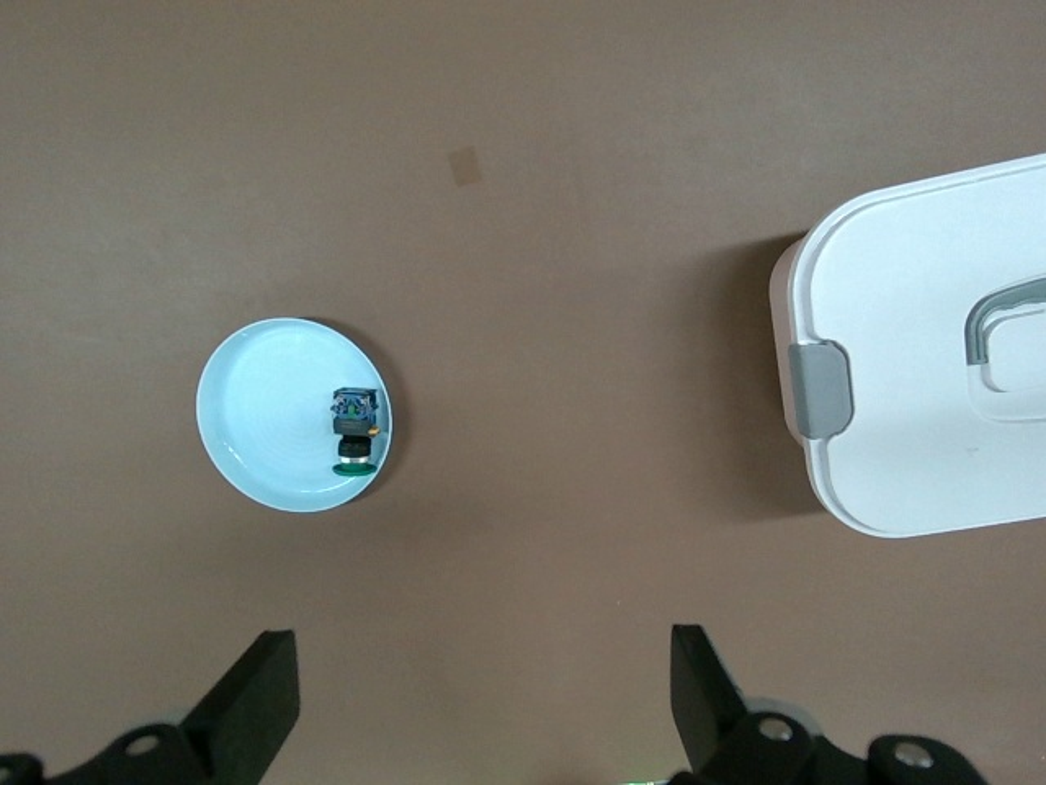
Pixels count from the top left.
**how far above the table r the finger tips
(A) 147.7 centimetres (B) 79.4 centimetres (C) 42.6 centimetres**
C

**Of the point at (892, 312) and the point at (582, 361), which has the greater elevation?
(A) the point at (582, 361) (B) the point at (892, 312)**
B

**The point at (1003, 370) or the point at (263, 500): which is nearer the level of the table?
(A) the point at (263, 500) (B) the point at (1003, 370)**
A

